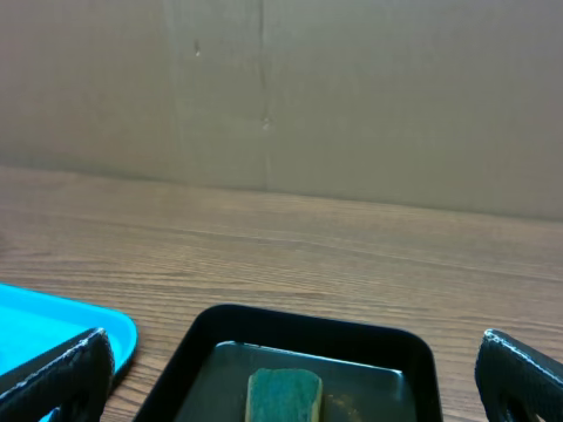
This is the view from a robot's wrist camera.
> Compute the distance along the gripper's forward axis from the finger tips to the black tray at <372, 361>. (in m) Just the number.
0.160
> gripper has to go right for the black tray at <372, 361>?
Yes.
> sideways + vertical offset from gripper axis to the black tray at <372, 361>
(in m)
right by 0.065, then down by 0.171
